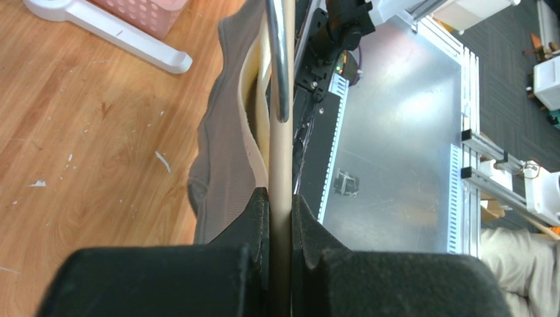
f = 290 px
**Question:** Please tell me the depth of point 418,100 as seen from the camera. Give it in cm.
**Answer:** 70.0

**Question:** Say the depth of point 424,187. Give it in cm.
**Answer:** 63.8

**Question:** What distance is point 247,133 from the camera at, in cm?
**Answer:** 18.2

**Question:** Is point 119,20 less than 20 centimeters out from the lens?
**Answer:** Nope.

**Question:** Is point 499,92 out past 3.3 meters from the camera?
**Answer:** Nope.

